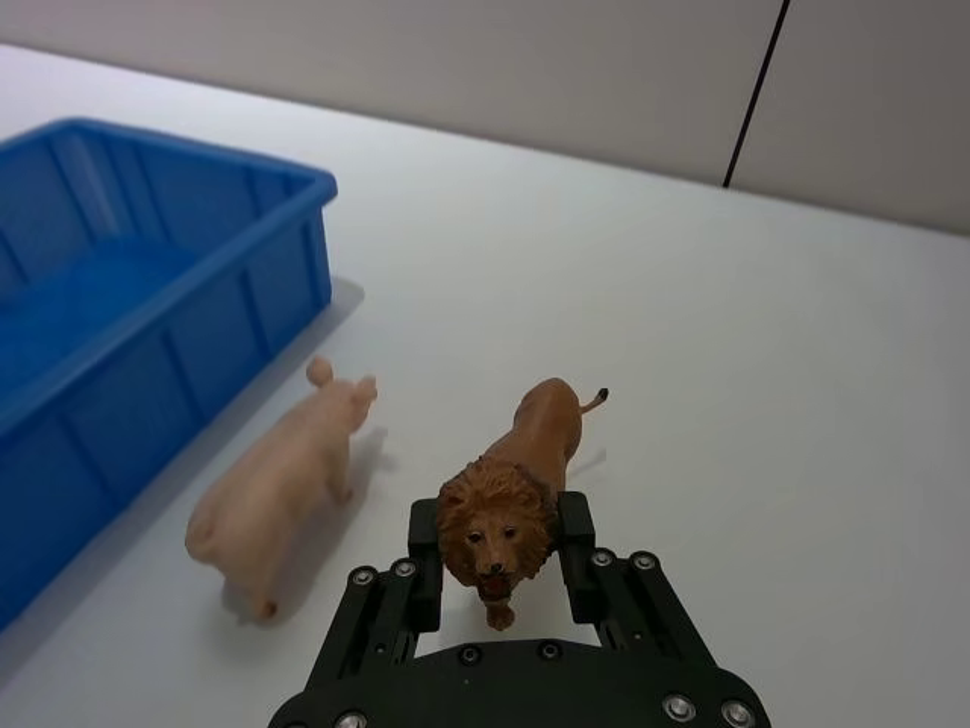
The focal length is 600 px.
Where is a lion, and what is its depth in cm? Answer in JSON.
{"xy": [496, 507], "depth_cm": 15.8}
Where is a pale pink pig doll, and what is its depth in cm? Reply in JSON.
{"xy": [244, 524], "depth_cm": 18.1}
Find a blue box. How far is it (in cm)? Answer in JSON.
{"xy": [162, 258], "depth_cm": 35.6}
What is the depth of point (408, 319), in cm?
33.0
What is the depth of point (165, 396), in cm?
23.5
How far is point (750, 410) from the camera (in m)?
0.289
